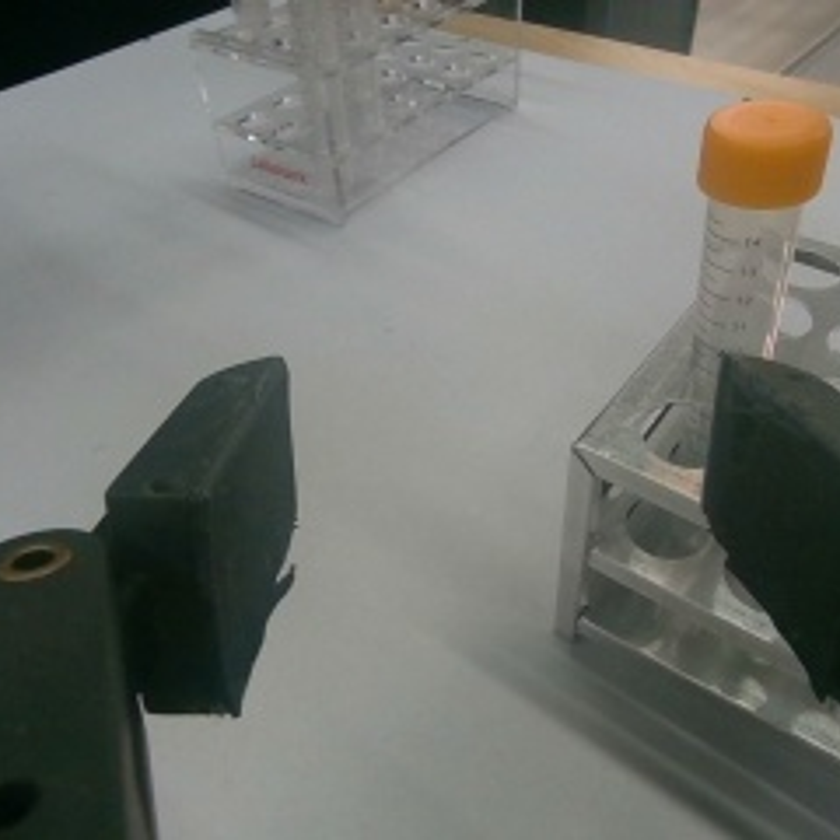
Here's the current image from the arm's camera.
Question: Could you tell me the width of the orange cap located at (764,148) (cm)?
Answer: 2.0cm

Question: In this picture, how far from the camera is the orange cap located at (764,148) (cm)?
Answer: 12.5cm

